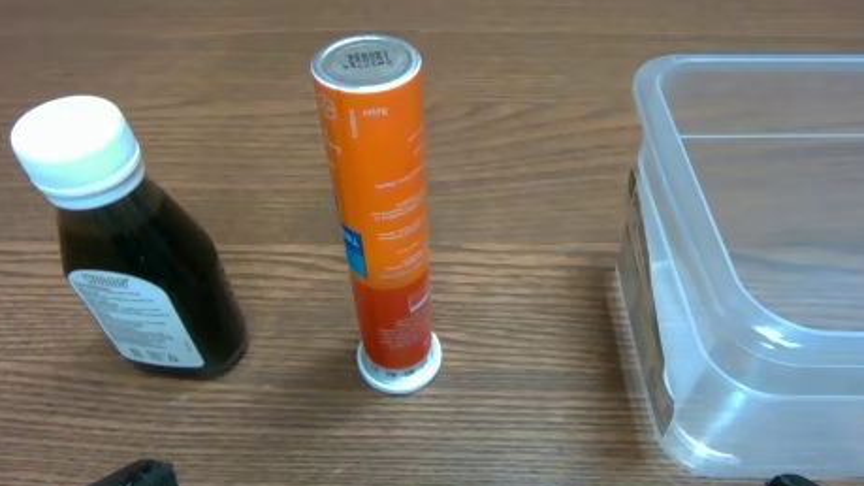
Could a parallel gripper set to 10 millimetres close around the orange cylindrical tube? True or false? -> False.
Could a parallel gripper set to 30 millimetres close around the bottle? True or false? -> False.
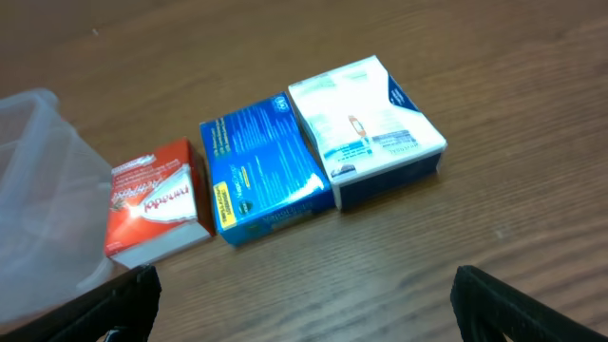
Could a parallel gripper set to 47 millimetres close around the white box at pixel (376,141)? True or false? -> False.
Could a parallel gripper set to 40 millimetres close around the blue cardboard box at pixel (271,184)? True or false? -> False.
